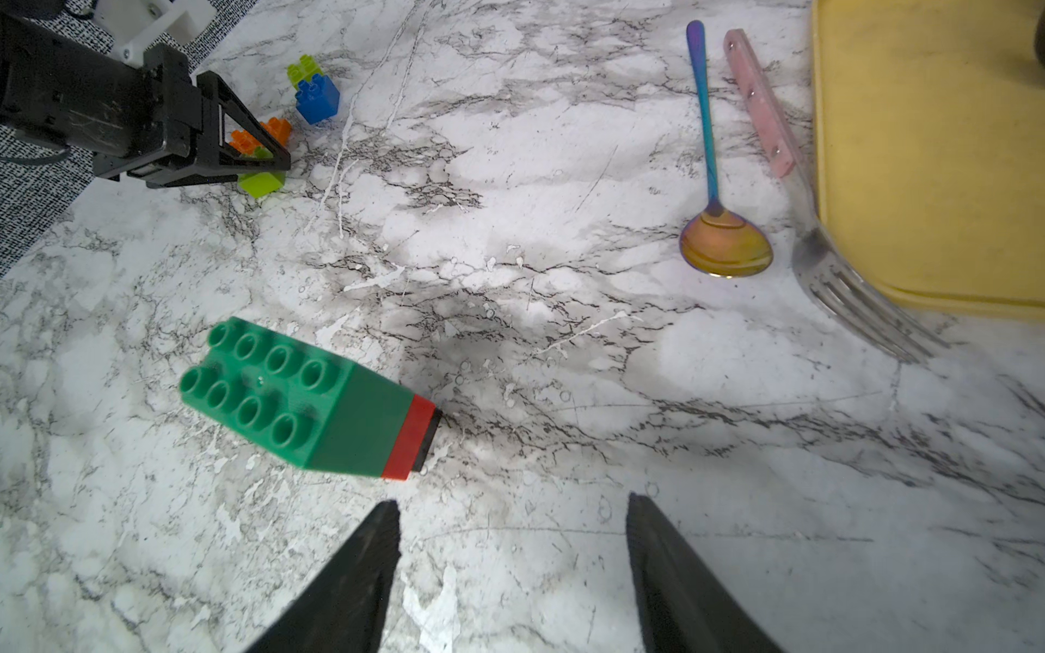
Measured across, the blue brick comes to 4.2 cm.
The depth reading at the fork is 16.3 cm.
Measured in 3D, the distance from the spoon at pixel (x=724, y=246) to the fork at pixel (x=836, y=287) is 4.8 cm.
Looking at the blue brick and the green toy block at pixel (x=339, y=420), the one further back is the blue brick.
